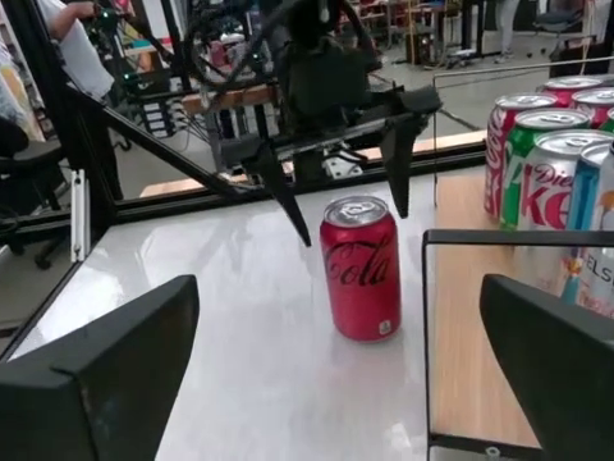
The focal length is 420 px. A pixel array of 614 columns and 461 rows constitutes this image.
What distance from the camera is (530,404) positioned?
0.089 metres

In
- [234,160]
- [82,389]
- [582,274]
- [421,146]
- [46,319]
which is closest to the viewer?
[82,389]

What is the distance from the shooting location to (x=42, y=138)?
2.894 meters

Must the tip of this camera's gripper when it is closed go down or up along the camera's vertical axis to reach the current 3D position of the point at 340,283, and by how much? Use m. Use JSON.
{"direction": "down", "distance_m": 0.026}

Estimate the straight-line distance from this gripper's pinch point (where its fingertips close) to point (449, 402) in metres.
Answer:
0.201

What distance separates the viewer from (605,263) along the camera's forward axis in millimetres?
194

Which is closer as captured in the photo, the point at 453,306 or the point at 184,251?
the point at 453,306

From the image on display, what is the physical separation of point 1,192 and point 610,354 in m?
3.334

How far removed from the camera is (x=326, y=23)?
0.298 metres

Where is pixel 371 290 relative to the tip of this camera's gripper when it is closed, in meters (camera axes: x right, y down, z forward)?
(0.045, 0.031, 0.240)

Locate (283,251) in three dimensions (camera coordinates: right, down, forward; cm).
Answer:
(-3.2, 2.8, 56.2)

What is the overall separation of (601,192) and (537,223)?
12.1 centimetres

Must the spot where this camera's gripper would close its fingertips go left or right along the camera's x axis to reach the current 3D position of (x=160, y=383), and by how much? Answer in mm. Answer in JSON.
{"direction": "left", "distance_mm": 39}

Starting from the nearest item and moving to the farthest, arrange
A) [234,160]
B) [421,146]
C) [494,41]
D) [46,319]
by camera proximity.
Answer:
1. [234,160]
2. [46,319]
3. [421,146]
4. [494,41]

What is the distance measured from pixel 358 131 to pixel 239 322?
234 millimetres

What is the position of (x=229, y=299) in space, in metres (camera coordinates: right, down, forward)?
(-0.090, 0.079, 0.483)

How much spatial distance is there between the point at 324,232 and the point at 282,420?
6.04 inches

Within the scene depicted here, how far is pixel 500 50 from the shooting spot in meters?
4.635

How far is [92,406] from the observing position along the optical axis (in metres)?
0.062

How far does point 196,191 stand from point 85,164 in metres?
0.181

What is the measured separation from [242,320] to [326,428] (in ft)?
0.533

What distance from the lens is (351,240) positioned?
33.0 centimetres

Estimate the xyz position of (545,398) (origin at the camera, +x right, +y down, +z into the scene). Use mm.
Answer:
(48, 34, 84)

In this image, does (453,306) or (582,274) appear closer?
(582,274)

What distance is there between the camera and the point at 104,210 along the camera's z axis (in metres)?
0.700

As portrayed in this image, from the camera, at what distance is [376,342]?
0.387 meters

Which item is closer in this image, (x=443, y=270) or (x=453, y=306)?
(x=453, y=306)
